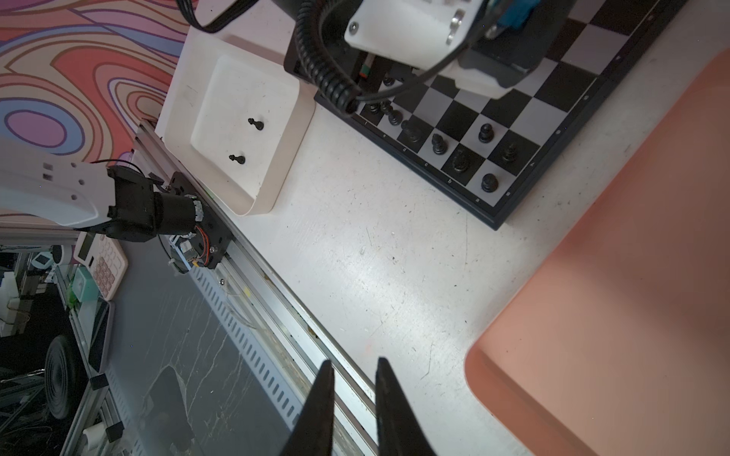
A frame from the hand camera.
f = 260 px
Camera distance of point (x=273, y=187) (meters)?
The estimated depth of point (x=273, y=187) from the camera is 0.347m.
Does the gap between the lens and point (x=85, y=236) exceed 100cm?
no
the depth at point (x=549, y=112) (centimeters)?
Measured from the camera, point (x=549, y=112) is 20.0cm away.
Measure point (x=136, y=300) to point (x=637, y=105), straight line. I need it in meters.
Going straight from point (x=136, y=300) to point (x=637, y=105) covers 0.790m.
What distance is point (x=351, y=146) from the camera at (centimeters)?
The distance from the camera to point (x=351, y=146) is 31.0cm.
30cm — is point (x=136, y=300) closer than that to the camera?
no
